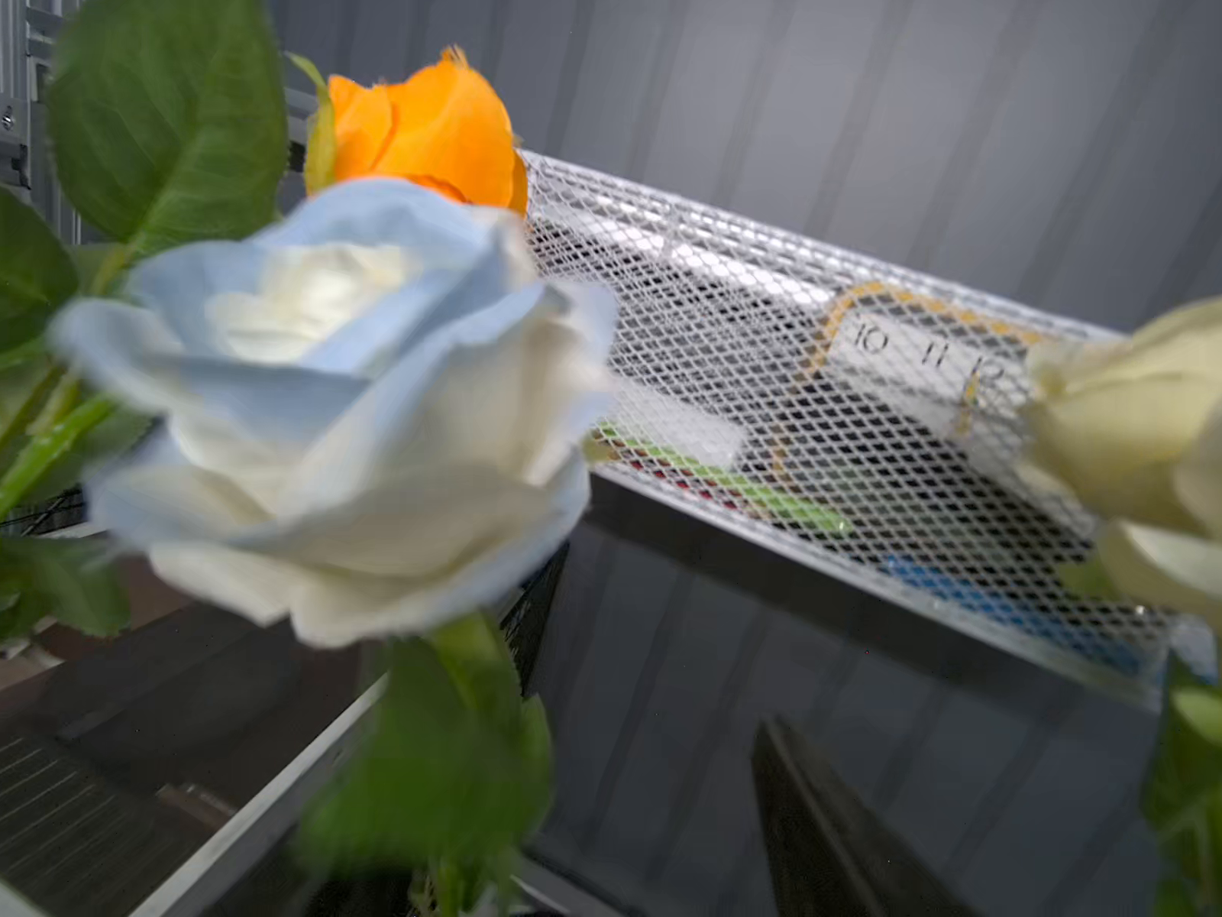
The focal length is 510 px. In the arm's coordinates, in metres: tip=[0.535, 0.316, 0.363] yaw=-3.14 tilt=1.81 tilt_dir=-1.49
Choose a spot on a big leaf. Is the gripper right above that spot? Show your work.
Big leaf: pixel (169, 119)
Going straight down, the gripper lands: below the picture
Gap right in the picture ≈ -0.114 m
Gap up in the picture ≈ 0.030 m
Picture right, in the arm's axes = (cos(yaw), sin(yaw)) = (cos(-3.14), sin(-3.14)) = (-1.000, -0.002)
Picture up, in the arm's axes = (-sin(yaw), cos(yaw)) = (0.002, -1.000)
Move = gap right × picture right + gap up × picture up = -0.114 × (-1.000, -0.002) + 0.030 × (0.002, -1.000) = (0.114, -0.030) m
Goal = tip + move = (0.535, 0.316) + (0.114, -0.030) = (0.649, 0.286) m
Distance to move = √(0.114² + (-0.030)²) = 0.118 m
Lined up (within 0.02 m)? 0.118 ≥ 0.02, so no
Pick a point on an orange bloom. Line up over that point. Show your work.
Orange bloom: pixel (428, 131)
Going straight down, the gripper lands: below the picture
Gap right in the picture ≈ -0.076 m
Gap up in the picture ≈ 0.062 m
Picture right, in the arm's axes = (cos(yaw), sin(yaw)) = (cos(-3.14), sin(-3.14)) = (-1.000, -0.002)
Picture up, in the arm's axes = (-sin(yaw), cos(yaw)) = (0.002, -1.000)
Move = gap right × picture right + gap up × picture up = -0.076 × (-1.000, -0.002) + 0.062 × (0.002, -1.000) = (0.076, -0.062) m
Goal = tip + move = (0.535, 0.316) + (0.076, -0.062) = (0.611, 0.254) m
Distance to move = √(0.076² + (-0.062)²) = 0.098 m
Lined up to begin with (within 0.02 m)? 0.098 ≥ 0.02, so no
